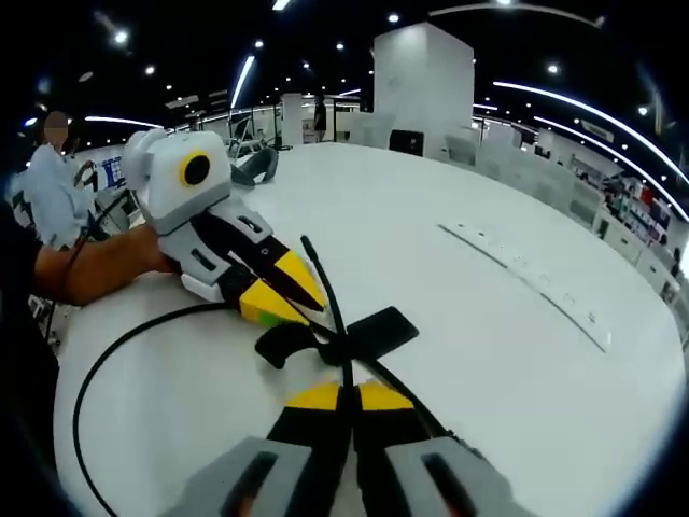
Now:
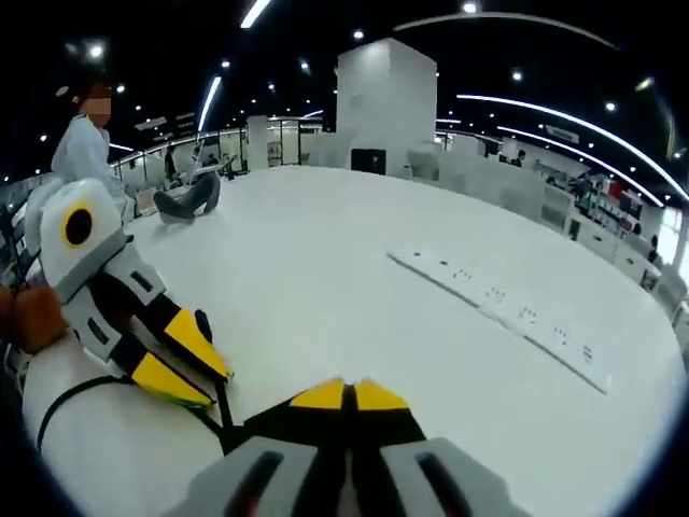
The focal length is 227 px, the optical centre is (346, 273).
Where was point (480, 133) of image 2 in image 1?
[517, 121]
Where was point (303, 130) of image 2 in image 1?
[338, 109]
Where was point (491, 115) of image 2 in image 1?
[528, 105]
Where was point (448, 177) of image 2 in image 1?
[484, 164]
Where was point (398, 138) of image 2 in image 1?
[436, 121]
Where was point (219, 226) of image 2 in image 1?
[278, 193]
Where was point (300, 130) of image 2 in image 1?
[336, 109]
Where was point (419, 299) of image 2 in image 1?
[463, 257]
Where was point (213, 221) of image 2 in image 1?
[272, 189]
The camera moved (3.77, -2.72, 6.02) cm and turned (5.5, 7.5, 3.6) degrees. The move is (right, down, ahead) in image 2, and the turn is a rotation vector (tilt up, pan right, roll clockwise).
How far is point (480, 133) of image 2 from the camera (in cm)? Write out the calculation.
Same point in image 1: (517, 121)
Lens distortion: too large to triangulate
Estimated depth ≈ 437.2 cm
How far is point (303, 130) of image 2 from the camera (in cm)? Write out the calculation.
Same point in image 1: (338, 109)
Lens distortion: too large to triangulate
Estimated depth ≈ 536.3 cm
